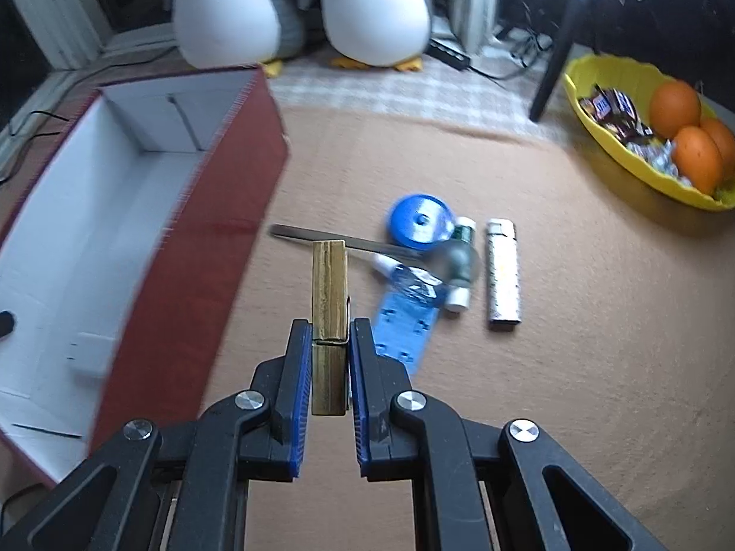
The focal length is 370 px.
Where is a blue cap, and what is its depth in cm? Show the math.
Pixel: (421, 221)
Edges: (390, 212), (452, 231)
Size in the image = sqrt((452 - 390)^2 + (231 - 212)^2) = 65 px
Real size ≈ 4.9 cm
Depth = focal length * real size / size in the image = 370 * 4.9 / 65 = 27.9 cm
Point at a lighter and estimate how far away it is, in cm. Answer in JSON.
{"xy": [500, 232], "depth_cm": 25.9}
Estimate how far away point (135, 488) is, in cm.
4.7
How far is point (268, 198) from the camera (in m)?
0.303
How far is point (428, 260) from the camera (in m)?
0.249
